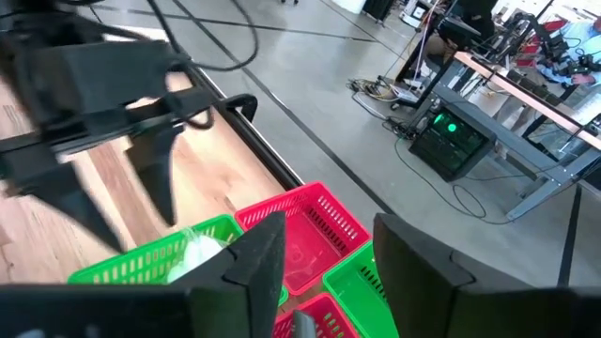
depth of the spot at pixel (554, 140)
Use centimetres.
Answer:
262.0 centimetres.
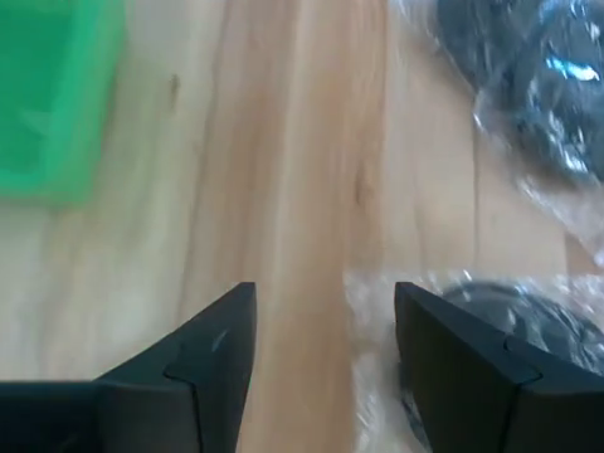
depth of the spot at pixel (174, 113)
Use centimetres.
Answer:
17.3 centimetres.
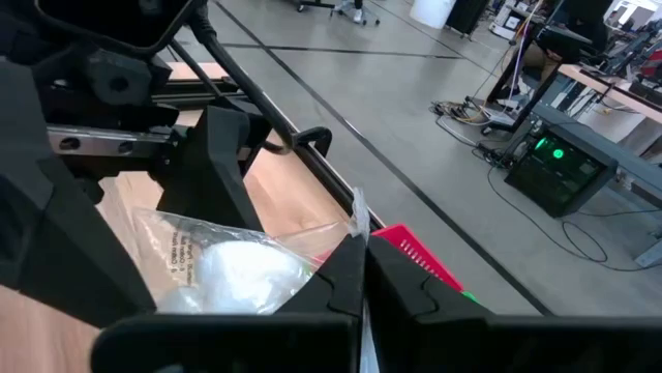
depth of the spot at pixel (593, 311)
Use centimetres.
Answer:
183.8 centimetres.
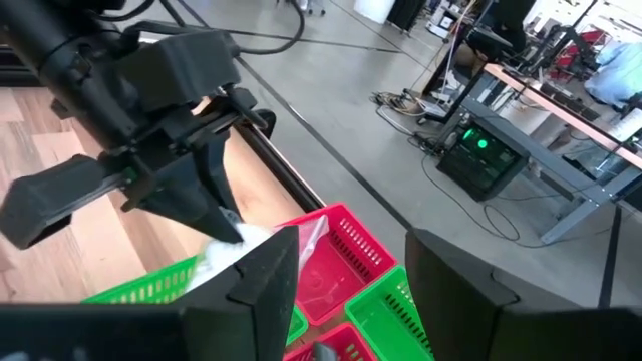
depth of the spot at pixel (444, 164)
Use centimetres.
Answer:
289.0 centimetres.
